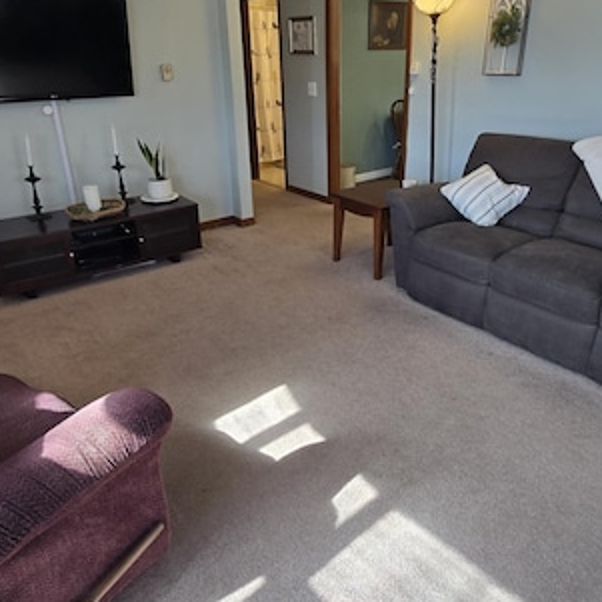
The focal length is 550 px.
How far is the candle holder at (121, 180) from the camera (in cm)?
403.1
